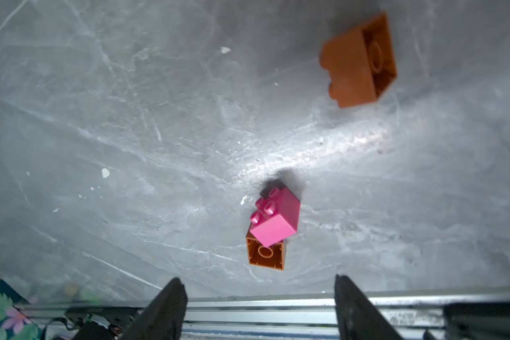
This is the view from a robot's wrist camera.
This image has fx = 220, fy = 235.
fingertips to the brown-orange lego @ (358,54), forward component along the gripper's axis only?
4.8 cm

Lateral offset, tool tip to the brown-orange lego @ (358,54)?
4.3 cm to the right

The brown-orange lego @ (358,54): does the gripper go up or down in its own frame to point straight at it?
up

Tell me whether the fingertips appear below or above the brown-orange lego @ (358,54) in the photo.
below

